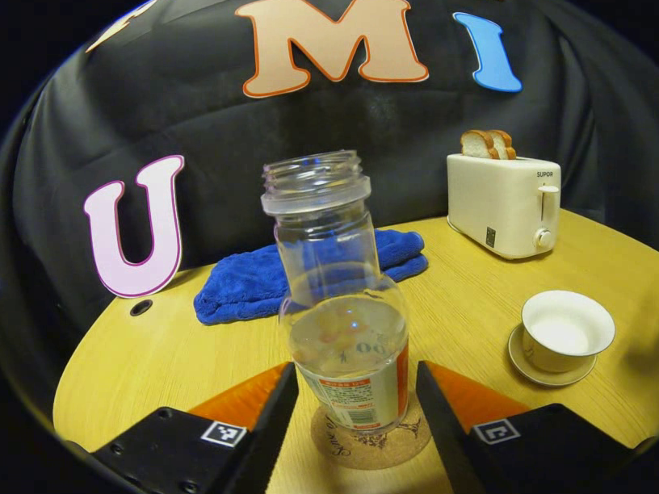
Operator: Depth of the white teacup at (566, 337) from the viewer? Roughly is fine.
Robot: It's about 13 centimeters away.
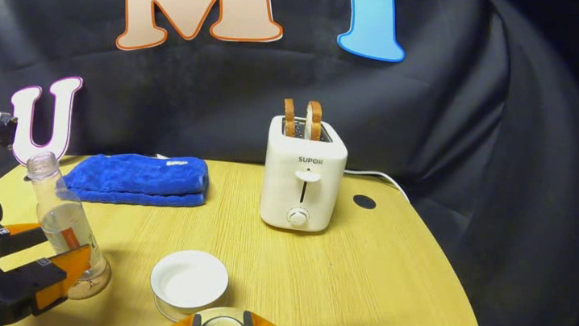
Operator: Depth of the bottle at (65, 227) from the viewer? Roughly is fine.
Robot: It's about 20 centimeters away.
